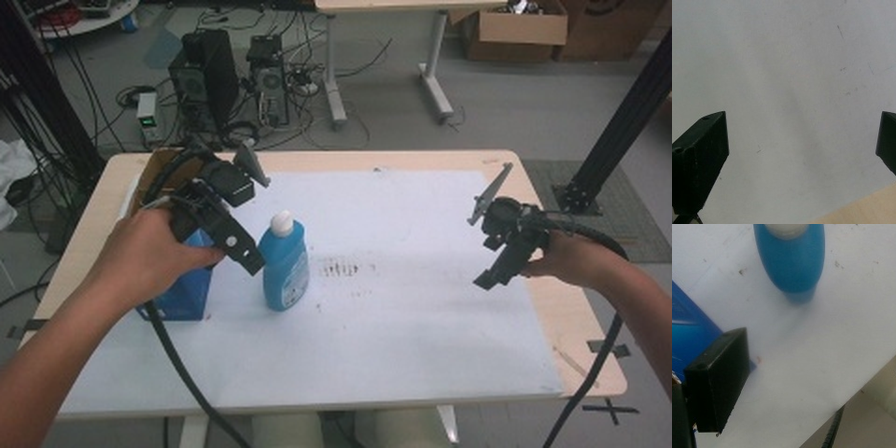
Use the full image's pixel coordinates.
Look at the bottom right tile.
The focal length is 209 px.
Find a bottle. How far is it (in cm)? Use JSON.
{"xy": [792, 255], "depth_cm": 14.4}
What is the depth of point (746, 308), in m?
0.317
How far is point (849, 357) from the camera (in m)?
0.321
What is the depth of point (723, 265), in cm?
31.3
